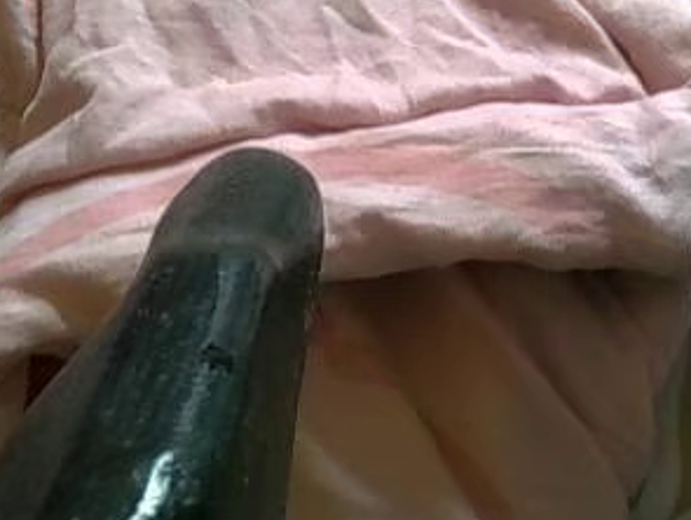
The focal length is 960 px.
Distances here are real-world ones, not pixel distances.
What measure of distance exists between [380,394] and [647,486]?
9.6 centimetres

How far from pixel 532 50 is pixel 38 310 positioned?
0.135 meters

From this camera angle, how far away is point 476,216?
0.681 feet

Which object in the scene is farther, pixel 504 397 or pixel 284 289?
pixel 504 397

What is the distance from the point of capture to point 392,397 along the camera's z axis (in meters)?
0.228

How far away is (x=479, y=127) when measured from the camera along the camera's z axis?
0.721ft

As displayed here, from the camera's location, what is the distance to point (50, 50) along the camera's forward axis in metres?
0.253

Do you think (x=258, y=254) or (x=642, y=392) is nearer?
(x=258, y=254)

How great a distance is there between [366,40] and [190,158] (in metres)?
0.057

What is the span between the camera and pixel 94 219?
8.41 inches

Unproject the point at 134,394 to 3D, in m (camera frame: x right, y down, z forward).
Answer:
(-0.013, 0.008, 0.063)

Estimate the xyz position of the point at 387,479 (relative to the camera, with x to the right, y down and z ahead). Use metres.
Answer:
(0.010, 0.051, 0.228)

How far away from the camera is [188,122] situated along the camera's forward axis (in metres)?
0.225

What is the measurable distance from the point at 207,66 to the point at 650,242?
0.116 m

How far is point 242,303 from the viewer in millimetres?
71

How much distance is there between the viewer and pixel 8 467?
0.210 ft

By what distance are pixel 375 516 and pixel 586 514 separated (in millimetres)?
56

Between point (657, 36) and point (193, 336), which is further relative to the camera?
point (657, 36)

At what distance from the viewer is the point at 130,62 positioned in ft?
0.774

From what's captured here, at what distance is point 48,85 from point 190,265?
18.2 centimetres

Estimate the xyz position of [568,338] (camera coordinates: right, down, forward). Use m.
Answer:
(0.055, 0.019, 0.233)
